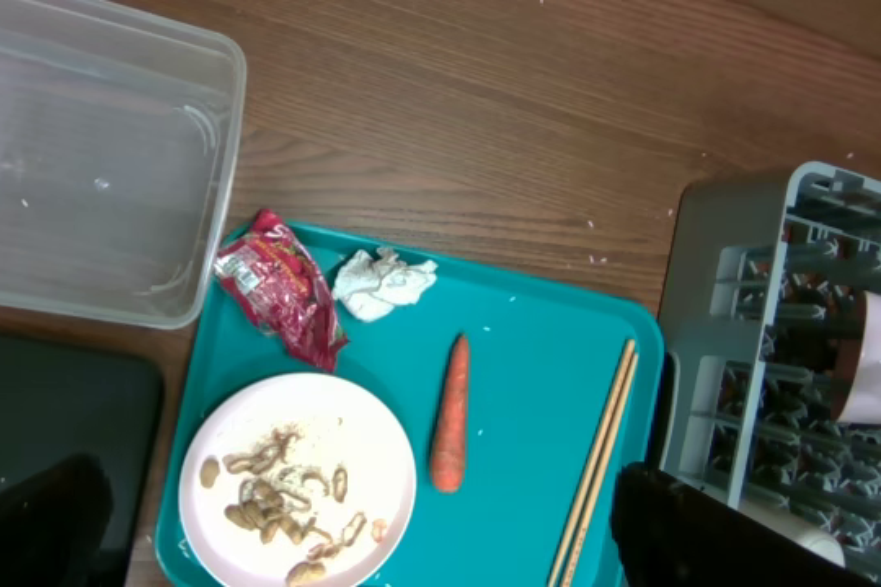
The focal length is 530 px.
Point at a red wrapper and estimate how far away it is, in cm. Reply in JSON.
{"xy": [268, 271], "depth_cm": 40.6}
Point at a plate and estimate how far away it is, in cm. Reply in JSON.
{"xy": [312, 405], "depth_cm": 42.8}
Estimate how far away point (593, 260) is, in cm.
49.3
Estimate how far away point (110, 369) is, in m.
0.402
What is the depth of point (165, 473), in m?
0.413
